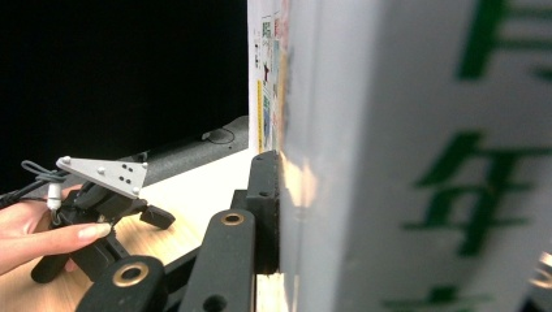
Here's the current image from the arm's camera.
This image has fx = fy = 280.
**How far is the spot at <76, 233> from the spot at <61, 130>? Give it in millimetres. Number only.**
1168

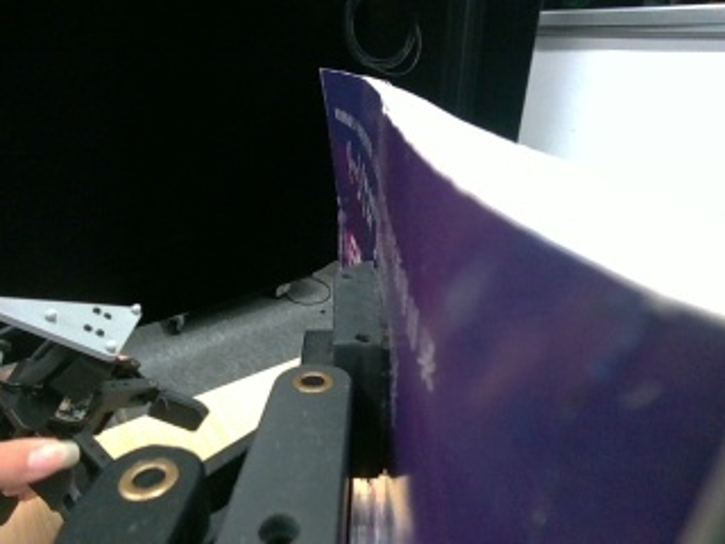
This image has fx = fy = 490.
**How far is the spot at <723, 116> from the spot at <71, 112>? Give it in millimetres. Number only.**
1532

